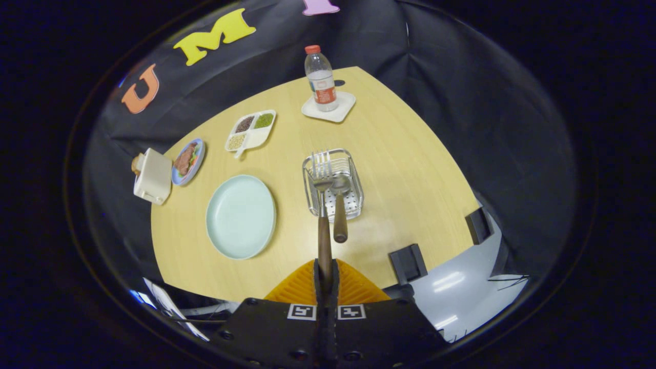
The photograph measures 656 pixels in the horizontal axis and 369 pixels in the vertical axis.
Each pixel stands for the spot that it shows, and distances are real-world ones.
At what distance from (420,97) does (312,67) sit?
77.3cm

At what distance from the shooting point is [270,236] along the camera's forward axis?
0.942ft

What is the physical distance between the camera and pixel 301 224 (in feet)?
1.015

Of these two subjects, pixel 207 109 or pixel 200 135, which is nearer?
pixel 200 135

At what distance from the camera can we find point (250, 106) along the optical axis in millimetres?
506

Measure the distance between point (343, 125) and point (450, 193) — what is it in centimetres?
31.2

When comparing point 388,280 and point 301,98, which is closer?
point 388,280

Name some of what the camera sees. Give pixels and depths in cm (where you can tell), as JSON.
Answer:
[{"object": "worktop", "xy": [400, 154], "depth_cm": 33.2}, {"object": "wire cutlery holder", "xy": [350, 202]}, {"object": "fork", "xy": [323, 205]}]

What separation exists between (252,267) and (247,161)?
0.303m

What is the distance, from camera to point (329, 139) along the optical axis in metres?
0.378

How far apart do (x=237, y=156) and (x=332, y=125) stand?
26.8cm

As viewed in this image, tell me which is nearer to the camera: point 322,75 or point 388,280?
point 388,280

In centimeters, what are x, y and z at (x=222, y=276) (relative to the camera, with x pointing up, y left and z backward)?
(-24.4, 26.7, -27.2)

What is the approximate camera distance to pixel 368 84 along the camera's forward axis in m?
0.447

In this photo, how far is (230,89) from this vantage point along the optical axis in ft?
1.727

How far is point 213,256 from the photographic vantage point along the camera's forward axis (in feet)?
0.973

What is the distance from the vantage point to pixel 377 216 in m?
0.291

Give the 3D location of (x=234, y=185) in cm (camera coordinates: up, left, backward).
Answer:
(0.9, 23.5, -34.9)
